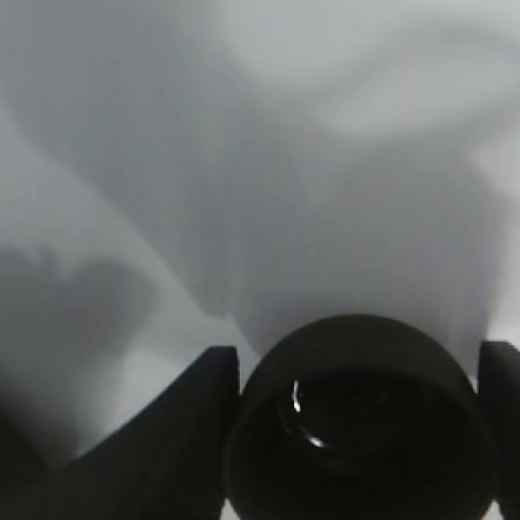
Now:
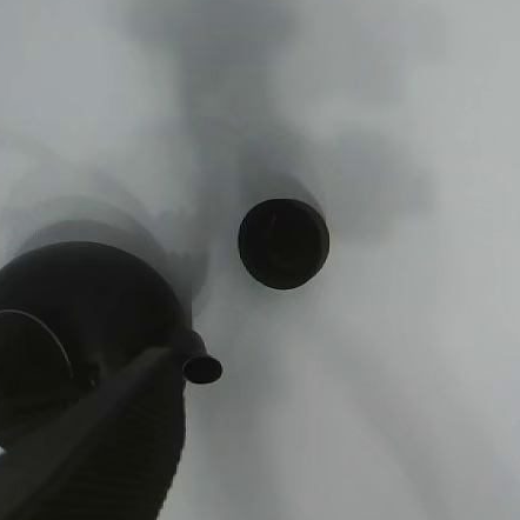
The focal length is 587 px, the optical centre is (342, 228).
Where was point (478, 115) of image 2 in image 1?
out of view
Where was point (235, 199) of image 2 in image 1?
[251, 285]
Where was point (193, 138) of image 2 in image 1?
[139, 112]
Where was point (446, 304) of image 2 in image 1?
out of view
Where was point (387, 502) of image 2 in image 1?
out of view
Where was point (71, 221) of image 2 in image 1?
out of view
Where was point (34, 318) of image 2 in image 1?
out of view
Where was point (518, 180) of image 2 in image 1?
out of view
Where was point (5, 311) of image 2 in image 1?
out of view
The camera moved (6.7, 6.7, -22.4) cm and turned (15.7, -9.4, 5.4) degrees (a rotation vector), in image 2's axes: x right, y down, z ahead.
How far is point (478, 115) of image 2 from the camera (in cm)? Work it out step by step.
Same point in image 1: out of view, so can't triangulate
Estimated depth ≈ 30.9 cm
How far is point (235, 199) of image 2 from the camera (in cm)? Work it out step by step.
Same point in image 1: (251, 285)
Lens distortion: small
With the camera's turn undone = (251, 285) rotated by (-15.7, 9.4, -5.4) degrees = (360, 459)
Parallax in y = 459 − 199 = 260 px
Pixels from centre = 459 − 228 = 231 px
Depth = (focal length × move down − pixels from centre × move ahead) ÷ parallax = (587 × 6.7 − 231 × (-22.4)) ÷ 260 = (3932.9 − (-5174.4)) ÷ 260 = 9107.3 ÷ 260 = 35.0 cm
